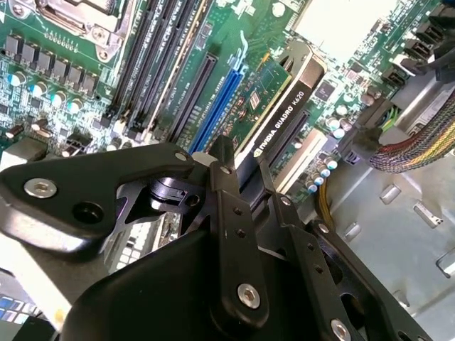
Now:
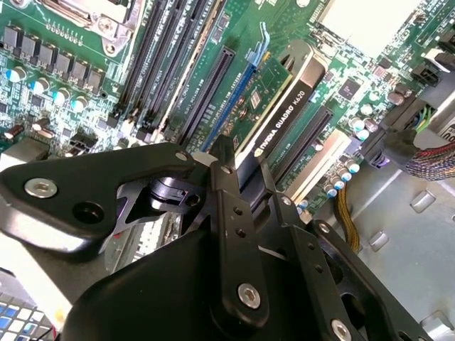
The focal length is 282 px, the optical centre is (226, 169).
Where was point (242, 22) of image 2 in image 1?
[224, 30]
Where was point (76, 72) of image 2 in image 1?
[72, 76]
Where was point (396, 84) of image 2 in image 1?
[367, 87]
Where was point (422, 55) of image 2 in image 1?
[390, 60]
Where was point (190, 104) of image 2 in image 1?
[177, 106]
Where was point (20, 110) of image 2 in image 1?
[21, 111]
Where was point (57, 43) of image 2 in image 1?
[55, 50]
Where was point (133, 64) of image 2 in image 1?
[124, 69]
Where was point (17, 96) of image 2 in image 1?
[17, 98]
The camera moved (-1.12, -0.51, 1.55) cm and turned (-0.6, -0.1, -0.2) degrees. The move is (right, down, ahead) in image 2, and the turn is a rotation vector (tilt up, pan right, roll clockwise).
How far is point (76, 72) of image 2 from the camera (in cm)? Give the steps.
Same point in image 1: (72, 76)
Lens distortion: small
Corrected for the turn = (72, 76) rotated by (0.6, 0.1, 0.2) degrees = (72, 72)
Shift in x = 72 − 76 = -4 px, too small to triangulate
Depth by eye ≈ 18.0 cm
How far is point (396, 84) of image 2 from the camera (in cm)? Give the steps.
Same point in image 1: (367, 87)
Lens distortion: small
Corrected for the turn = (367, 87) rotated by (0.6, 0.1, 0.2) degrees = (368, 84)
Shift in x = 368 − 396 = -28 px
Pixels from centre = 368 − 226 = 142 px
Depth = (focal length × move right − pixels from centre × move ahead) / shift = (282 × (-1.12) − 142 × 1.55) / (-28) = (-315.84 − 220.1) / (-28) = -535.94 / (-28) = 19.1 cm
